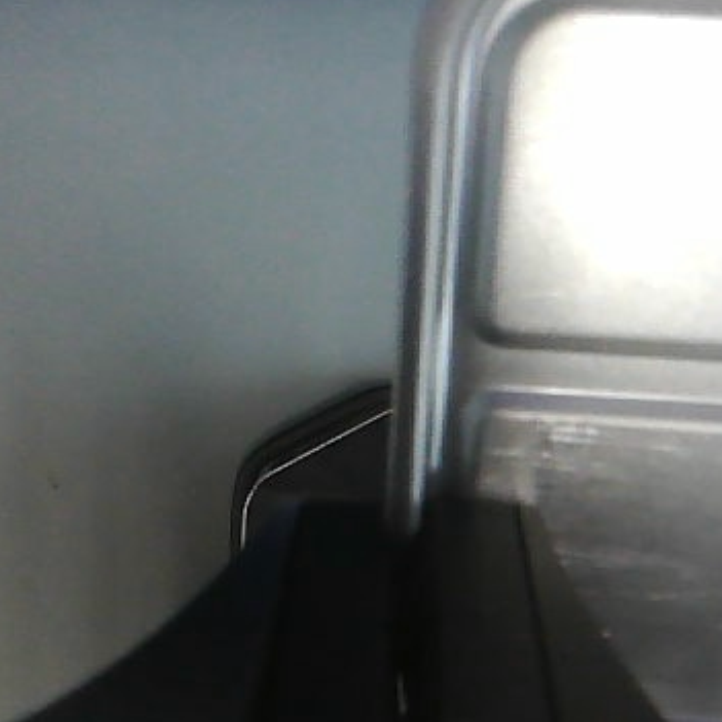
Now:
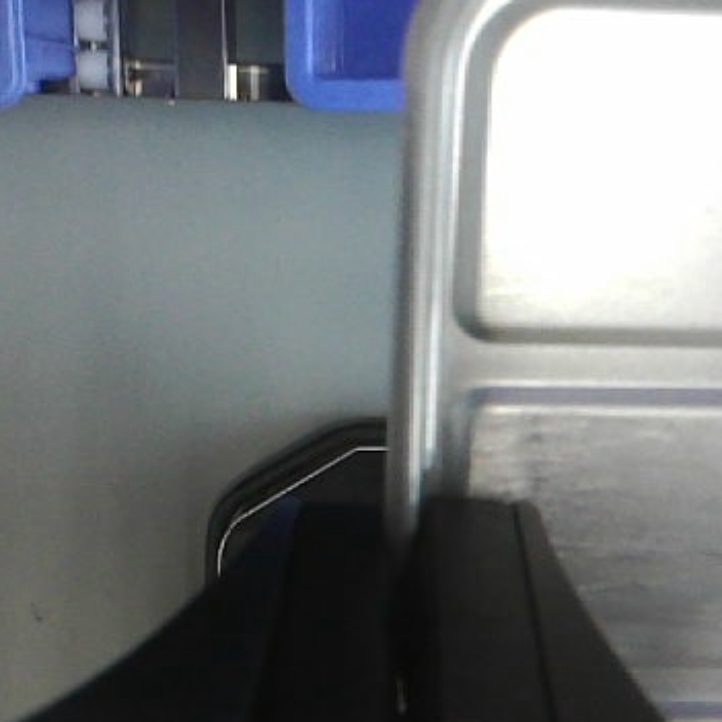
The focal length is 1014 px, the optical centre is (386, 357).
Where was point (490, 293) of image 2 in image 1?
[503, 296]
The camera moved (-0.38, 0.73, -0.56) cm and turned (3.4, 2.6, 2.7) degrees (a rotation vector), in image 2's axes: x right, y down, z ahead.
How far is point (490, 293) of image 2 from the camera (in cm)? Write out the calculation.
Same point in image 1: (503, 296)
Lens distortion: small
Without the rotation = (503, 296) rotated by (-3.4, -2.6, -2.7) degrees = (455, 352)
Shift in y = 352 - 293 = 59 px
Pixels from centre = 352 - 357 = -5 px
Depth = (focal length * move down - pixels from centre * move ahead) / shift = (1014 * 0.73 - (-5) * (-0.56)) / 59 = (740.22 - 2.8) / 59 = 737.42 / 59 = 12.5 cm
